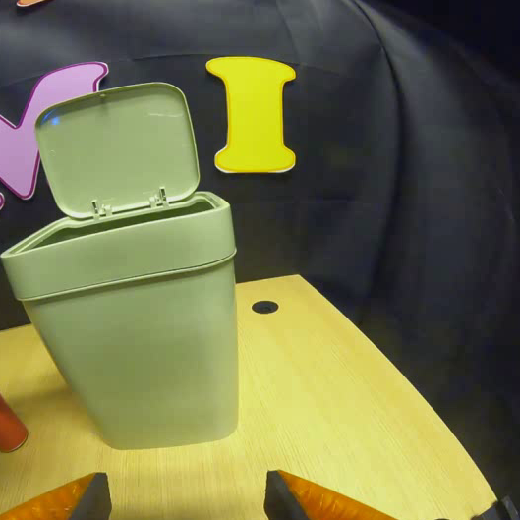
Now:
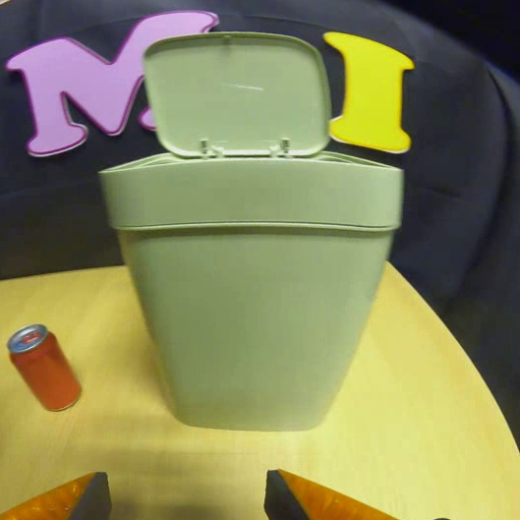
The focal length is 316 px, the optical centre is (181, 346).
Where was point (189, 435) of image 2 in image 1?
[119, 458]
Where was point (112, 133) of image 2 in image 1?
[25, 197]
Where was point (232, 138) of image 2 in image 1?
[118, 194]
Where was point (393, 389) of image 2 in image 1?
[304, 392]
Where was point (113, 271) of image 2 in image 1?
hidden
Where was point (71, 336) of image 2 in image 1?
[14, 386]
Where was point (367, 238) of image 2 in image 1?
[208, 274]
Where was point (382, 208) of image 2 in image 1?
[215, 248]
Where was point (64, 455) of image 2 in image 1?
[21, 488]
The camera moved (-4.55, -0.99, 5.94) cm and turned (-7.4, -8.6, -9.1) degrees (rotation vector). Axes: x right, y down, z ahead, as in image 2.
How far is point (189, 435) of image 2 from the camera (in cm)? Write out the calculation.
In image 1: (119, 458)
Lens distortion: too large to triangulate
Depth ~ 32.8 cm
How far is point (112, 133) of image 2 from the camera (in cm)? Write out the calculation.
In image 1: (25, 197)
Lens distortion: too large to triangulate
Depth ~ 39.3 cm
